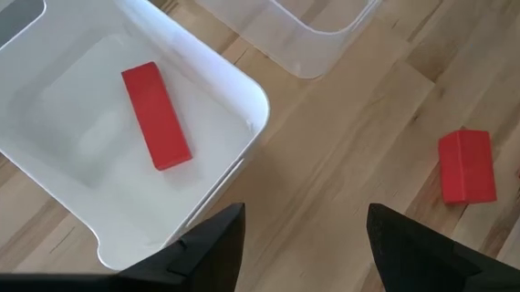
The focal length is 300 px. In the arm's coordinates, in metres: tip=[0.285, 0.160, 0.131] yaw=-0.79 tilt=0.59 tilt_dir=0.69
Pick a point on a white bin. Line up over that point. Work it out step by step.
White bin: pixel (67, 132)
Spot straight below the gripper: (286, 230)
Offset right in the image ~ -0.188 m
Offset up in the image ~ 0.081 m
Image right, in the arm's axes = (cos(yaw), sin(yaw)) = (cos(-0.79), sin(-0.79)) = (0.704, -0.710)
Image up, in the arm's axes = (-sin(yaw), cos(yaw)) = (0.710, 0.704)
Move = offset right * image right + offset up * image up = -0.188 * (0.704, -0.710) + 0.081 * (0.710, 0.704) = (-0.075, 0.191) m
Goal = tip + move = (0.285, 0.160) + (-0.075, 0.191) = (0.210, 0.351) m
Length of the move = sqrt((-0.075)**2 + 0.191**2) = 0.205 m
Already lined up (within 0.02 m)? 0.205 >= 0.02, so no
